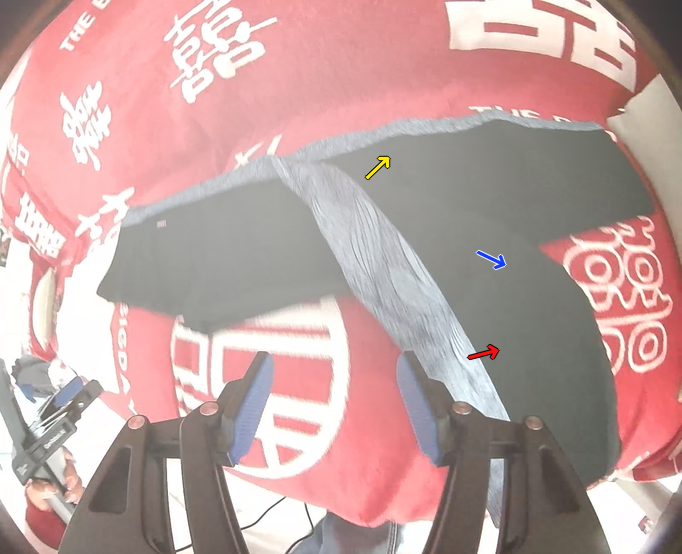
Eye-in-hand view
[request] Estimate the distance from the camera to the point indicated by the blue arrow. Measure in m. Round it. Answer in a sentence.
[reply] I'd say 0.17 metres.
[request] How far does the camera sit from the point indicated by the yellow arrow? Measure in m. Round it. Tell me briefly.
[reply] 0.23 metres from the camera.
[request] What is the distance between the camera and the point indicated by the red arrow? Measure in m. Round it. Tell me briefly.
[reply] 0.16 metres, roughly.
